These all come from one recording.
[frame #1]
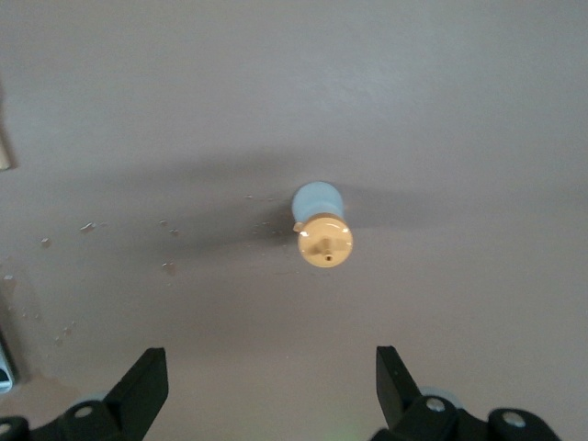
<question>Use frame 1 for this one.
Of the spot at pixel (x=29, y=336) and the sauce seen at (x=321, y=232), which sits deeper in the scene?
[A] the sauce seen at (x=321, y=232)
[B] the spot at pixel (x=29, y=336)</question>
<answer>[B] the spot at pixel (x=29, y=336)</answer>
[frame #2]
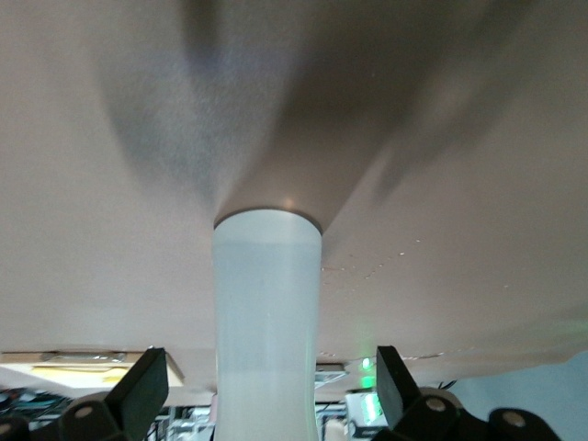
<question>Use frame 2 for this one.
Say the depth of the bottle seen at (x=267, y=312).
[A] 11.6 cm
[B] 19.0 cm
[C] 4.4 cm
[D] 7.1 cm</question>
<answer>[B] 19.0 cm</answer>
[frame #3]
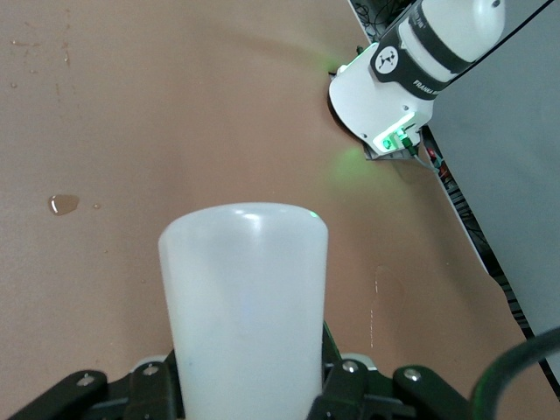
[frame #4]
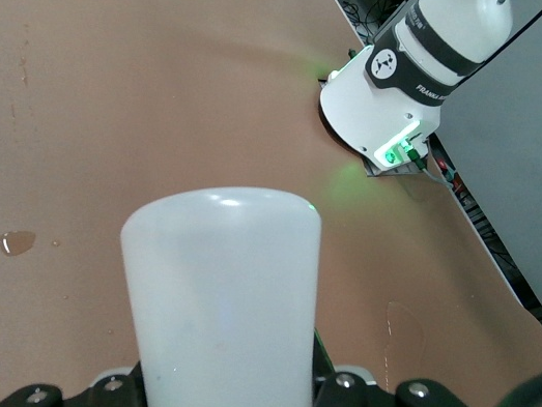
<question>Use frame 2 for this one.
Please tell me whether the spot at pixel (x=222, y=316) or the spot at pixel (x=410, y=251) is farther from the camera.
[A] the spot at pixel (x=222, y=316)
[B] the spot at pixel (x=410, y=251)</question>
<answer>[B] the spot at pixel (x=410, y=251)</answer>
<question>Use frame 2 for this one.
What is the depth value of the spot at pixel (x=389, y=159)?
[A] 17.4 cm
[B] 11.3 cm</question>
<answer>[A] 17.4 cm</answer>
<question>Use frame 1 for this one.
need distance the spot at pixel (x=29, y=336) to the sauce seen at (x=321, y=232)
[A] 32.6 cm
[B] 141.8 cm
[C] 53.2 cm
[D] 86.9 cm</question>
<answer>[C] 53.2 cm</answer>
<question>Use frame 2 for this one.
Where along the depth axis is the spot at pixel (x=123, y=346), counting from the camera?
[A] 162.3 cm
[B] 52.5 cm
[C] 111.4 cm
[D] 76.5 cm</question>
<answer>[B] 52.5 cm</answer>
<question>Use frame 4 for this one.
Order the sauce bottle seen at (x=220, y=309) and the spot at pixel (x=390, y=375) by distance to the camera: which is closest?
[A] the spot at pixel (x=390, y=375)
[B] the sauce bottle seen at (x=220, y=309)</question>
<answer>[B] the sauce bottle seen at (x=220, y=309)</answer>
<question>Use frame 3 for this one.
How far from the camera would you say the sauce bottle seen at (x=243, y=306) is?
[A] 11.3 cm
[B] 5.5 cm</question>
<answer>[A] 11.3 cm</answer>
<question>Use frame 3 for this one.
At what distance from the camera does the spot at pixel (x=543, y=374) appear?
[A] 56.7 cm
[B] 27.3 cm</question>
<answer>[A] 56.7 cm</answer>
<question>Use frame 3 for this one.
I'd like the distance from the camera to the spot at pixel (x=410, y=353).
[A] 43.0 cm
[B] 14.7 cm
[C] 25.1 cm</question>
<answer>[A] 43.0 cm</answer>
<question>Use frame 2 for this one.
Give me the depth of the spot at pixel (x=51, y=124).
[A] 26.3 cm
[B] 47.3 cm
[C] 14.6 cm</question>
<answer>[C] 14.6 cm</answer>
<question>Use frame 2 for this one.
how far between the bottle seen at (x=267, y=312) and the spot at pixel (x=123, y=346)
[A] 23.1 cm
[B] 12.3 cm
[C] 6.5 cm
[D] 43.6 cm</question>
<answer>[D] 43.6 cm</answer>
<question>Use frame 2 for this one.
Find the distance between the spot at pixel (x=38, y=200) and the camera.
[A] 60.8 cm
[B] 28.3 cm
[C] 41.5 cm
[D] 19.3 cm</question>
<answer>[D] 19.3 cm</answer>
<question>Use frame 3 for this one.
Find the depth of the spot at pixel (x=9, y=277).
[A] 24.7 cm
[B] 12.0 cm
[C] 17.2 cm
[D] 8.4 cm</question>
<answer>[A] 24.7 cm</answer>
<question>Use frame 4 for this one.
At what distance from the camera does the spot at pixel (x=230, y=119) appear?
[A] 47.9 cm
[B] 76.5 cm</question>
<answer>[A] 47.9 cm</answer>
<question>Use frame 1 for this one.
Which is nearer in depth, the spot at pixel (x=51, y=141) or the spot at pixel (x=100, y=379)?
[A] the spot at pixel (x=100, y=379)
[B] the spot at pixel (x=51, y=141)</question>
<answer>[B] the spot at pixel (x=51, y=141)</answer>
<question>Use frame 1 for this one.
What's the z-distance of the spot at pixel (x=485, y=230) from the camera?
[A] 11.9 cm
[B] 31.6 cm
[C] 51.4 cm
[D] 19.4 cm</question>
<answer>[C] 51.4 cm</answer>
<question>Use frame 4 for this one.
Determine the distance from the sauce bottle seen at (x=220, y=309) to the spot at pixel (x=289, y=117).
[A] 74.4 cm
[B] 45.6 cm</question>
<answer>[B] 45.6 cm</answer>
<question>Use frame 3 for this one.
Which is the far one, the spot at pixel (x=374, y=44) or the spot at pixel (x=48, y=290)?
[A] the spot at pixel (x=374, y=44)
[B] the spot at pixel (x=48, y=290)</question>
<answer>[A] the spot at pixel (x=374, y=44)</answer>
